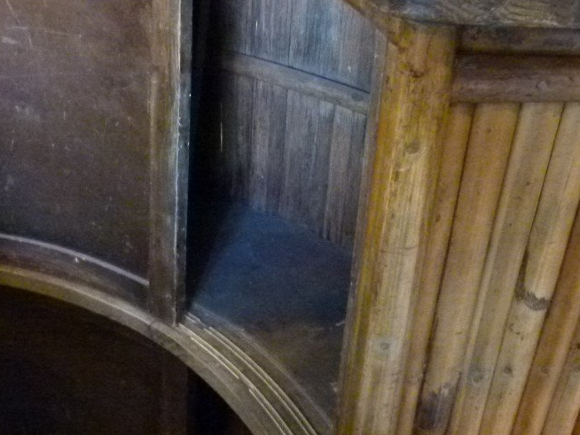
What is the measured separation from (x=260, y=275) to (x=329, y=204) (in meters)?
0.14

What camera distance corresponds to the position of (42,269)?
1.07 metres

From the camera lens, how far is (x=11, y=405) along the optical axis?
1.30 meters

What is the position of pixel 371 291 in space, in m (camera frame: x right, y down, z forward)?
(0.06, 0.06, 0.63)

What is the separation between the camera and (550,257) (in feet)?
2.10

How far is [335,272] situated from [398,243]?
1.65 ft

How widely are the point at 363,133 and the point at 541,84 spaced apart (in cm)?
47

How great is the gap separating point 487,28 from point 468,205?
0.13 m

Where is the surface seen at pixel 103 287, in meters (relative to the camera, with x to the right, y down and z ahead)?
(-0.24, 0.09, 1.04)

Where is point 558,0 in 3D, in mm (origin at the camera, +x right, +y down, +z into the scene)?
(155, -126, 487)

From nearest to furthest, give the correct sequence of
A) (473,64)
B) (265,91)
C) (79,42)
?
(473,64)
(79,42)
(265,91)

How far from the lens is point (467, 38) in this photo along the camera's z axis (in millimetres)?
537

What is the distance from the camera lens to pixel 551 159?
599mm

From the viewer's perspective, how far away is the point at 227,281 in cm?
106

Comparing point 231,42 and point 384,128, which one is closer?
point 384,128

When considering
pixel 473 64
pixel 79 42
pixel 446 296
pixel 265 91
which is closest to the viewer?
pixel 473 64

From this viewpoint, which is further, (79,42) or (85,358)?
(85,358)

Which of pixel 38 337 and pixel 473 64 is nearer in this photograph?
pixel 473 64

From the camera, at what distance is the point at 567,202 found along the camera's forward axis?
0.62 metres

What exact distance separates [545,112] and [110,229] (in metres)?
0.58

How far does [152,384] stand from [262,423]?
1.13 feet

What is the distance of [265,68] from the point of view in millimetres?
1122

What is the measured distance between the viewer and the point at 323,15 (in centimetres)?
104
